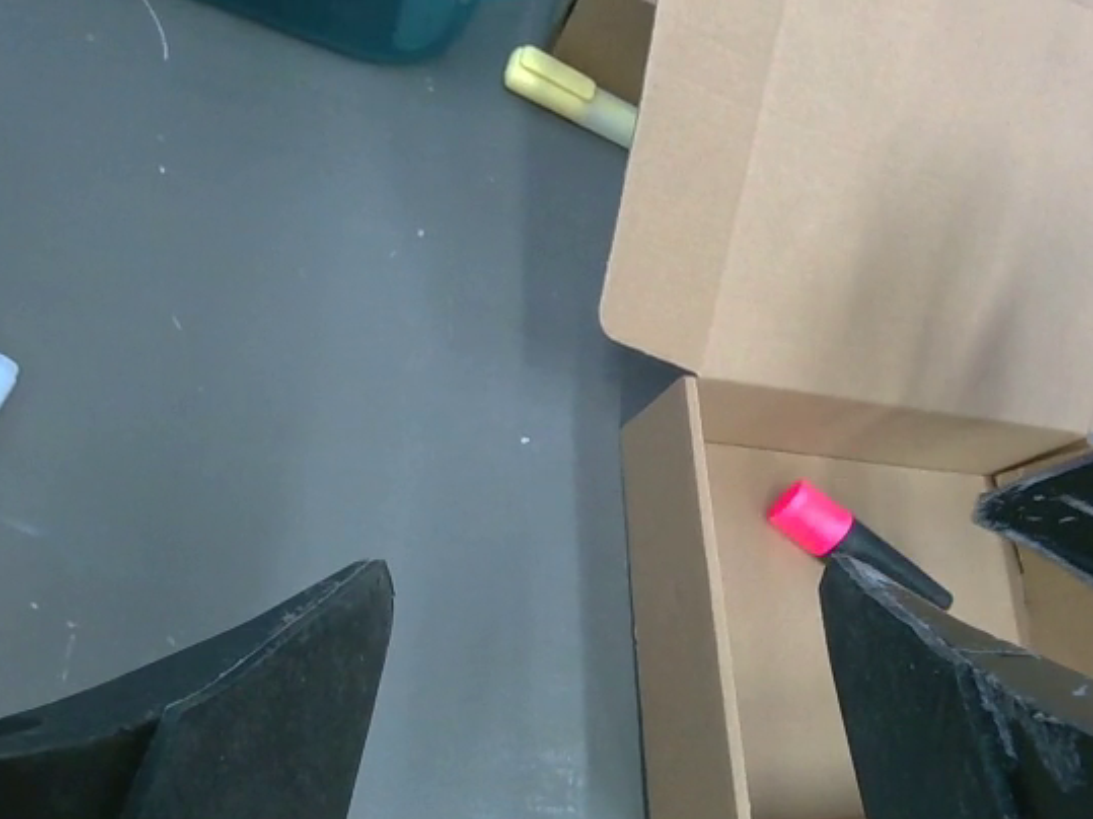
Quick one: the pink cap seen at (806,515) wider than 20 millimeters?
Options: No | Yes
Yes
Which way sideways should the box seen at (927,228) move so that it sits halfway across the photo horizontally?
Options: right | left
left
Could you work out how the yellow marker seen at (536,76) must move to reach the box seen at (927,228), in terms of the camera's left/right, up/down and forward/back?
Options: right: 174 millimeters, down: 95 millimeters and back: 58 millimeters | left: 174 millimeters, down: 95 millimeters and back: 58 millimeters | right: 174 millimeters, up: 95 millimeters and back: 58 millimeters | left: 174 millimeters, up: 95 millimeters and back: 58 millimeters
right: 174 millimeters, down: 95 millimeters and back: 58 millimeters
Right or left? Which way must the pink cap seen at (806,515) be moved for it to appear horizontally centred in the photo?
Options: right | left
left
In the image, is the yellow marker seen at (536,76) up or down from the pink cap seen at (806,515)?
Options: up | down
up
